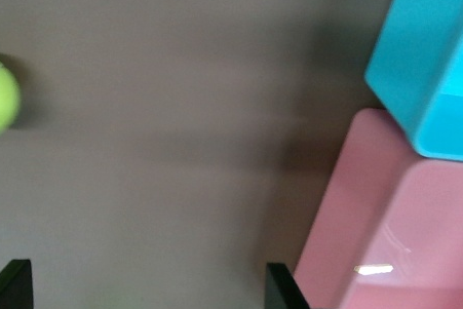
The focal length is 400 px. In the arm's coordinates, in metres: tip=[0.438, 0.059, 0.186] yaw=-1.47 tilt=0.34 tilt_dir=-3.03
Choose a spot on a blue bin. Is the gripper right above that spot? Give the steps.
Blue bin: at (436, 65)
Where the gripper would land: (161, 97)
Gap right in the picture ≈ 0.165 m
Gap up in the picture ≈ 0.055 m
Picture right, in the arm's axes = (cos(yaw), sin(yaw)) = (cos(-1.47), sin(-1.47)) = (0.101, -0.995)
Picture up, in the arm's axes = (-sin(yaw), cos(yaw)) = (0.995, 0.101)
Move = gap right · picture right + gap up · picture up = 0.165 · (0.101, -0.995) + 0.055 · (0.995, 0.101) = (0.071, -0.159) m
New position = tip + move = (0.438, 0.059) + (0.071, -0.159) = (0.509, -0.100) m
Distance to move = √(0.071² + (-0.159)²) = 0.174 m
Lined up (within 0.02 m)? 0.174 ≥ 0.02, so no
